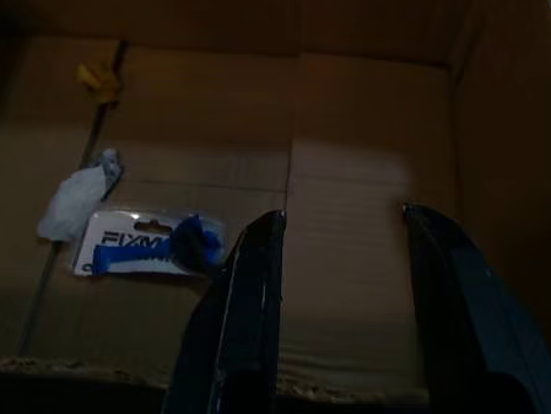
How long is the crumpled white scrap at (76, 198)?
7.9 cm.
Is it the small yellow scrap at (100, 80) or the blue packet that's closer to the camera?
The blue packet.
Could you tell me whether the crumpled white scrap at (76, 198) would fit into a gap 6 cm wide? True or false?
True.
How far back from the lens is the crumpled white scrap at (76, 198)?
35.7 cm.
